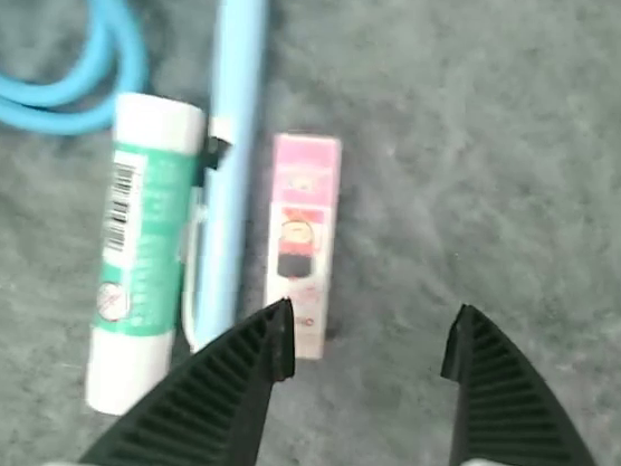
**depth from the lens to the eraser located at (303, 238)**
~0.136 m

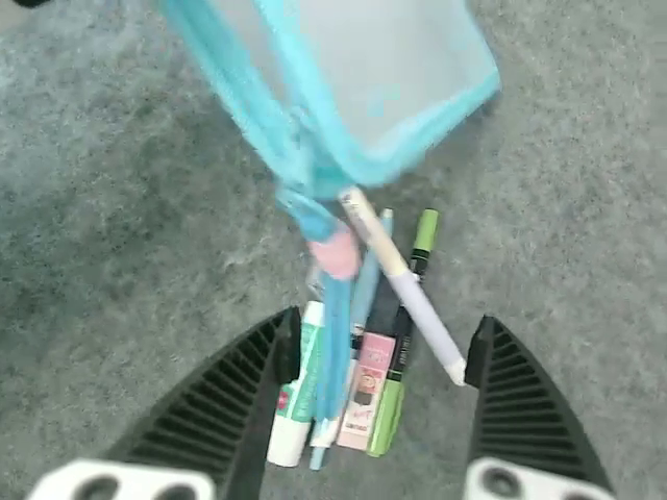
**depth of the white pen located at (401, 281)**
~0.251 m

